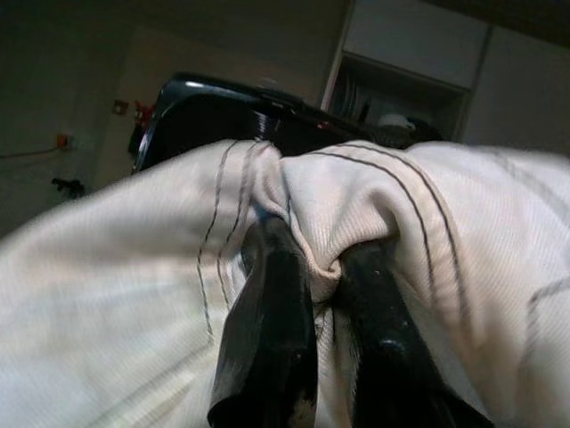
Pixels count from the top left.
**Is the spot at [27, 290] nearer the camera than the spot at [237, 330], or is it the reverse?**
the spot at [237, 330]

**Is the spot at [373, 326] nearer the camera than the spot at [39, 312], or is it the reverse?**
the spot at [373, 326]

**Give me the depth of the spot at [326, 210]. Answer in centimeters. Round it. Say it as you would aloud.**
nine centimetres

**Is the spot at [325, 382] nearer than 3.5 centimetres to the camera or not? (Y/N)**
N

**Depth reading at the spot at [517, 253], in centimeters? Round it. Say it as you would aloud.**
eight centimetres

